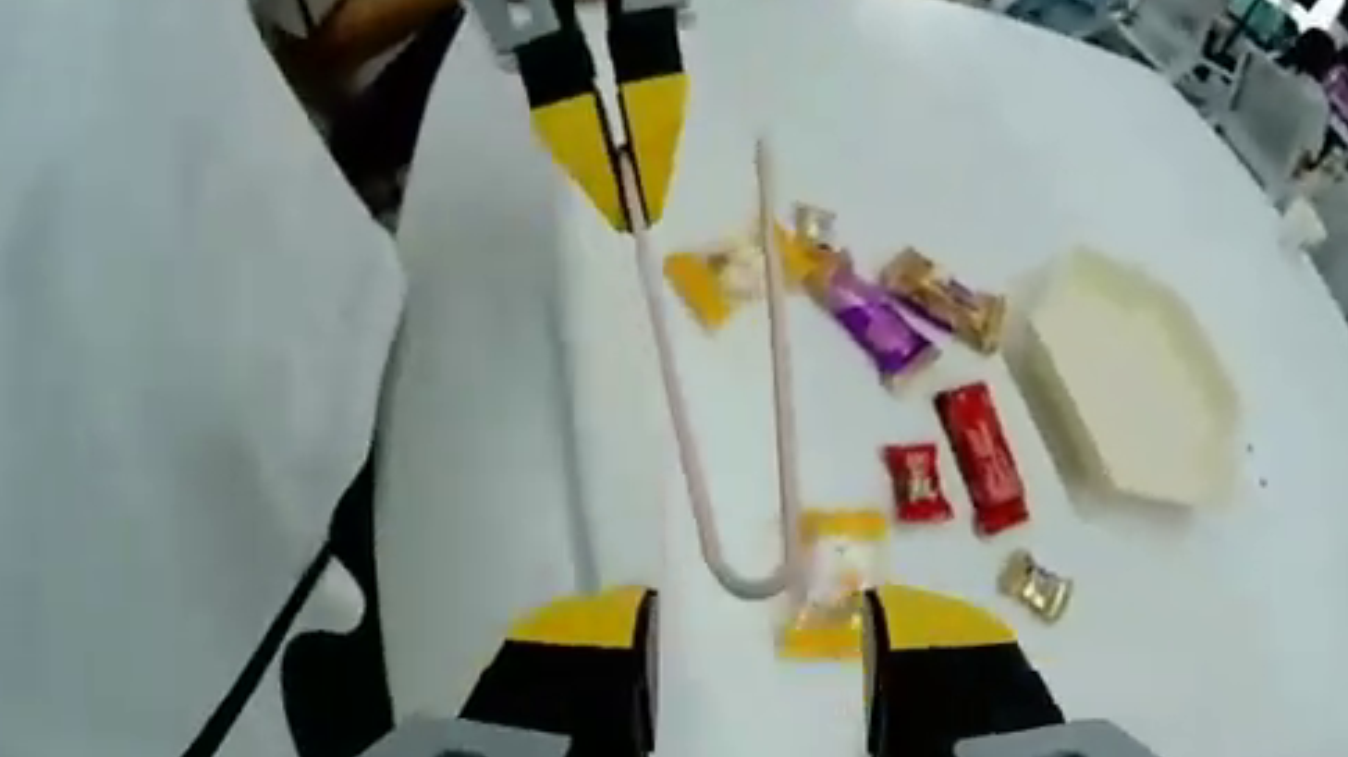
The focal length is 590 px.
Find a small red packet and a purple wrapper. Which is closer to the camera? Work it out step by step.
Small red packet: pixel (922, 503), depth ≈ 26.8 cm
Purple wrapper: pixel (866, 311), depth ≈ 32.1 cm
Depths: 26.8 < 32.1
Closer to the camera: small red packet
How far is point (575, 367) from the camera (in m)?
0.279
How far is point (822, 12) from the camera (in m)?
0.581
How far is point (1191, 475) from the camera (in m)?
0.314
